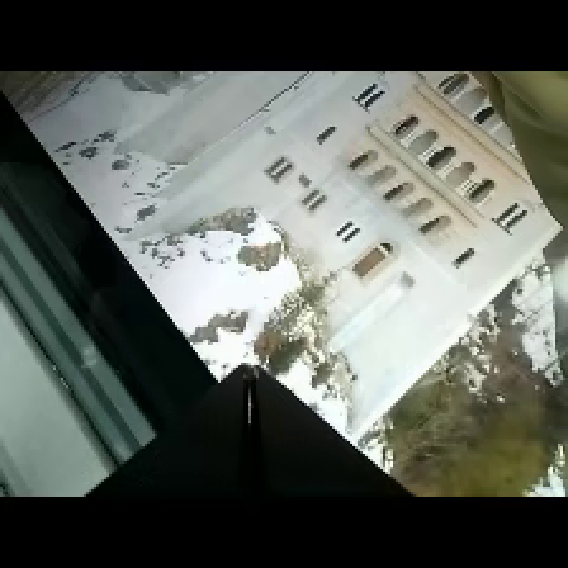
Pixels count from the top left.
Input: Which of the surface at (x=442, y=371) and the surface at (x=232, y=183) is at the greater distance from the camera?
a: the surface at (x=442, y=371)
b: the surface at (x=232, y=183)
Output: b: the surface at (x=232, y=183)
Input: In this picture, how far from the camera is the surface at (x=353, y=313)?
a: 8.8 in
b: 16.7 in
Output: b: 16.7 in
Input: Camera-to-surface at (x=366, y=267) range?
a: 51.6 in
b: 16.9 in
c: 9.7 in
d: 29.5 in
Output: b: 16.9 in
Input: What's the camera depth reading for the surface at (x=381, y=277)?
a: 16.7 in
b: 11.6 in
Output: a: 16.7 in
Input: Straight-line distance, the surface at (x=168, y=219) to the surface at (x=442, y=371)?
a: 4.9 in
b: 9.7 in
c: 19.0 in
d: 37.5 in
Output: b: 9.7 in
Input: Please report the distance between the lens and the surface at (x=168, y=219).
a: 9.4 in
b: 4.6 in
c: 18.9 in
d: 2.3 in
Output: c: 18.9 in
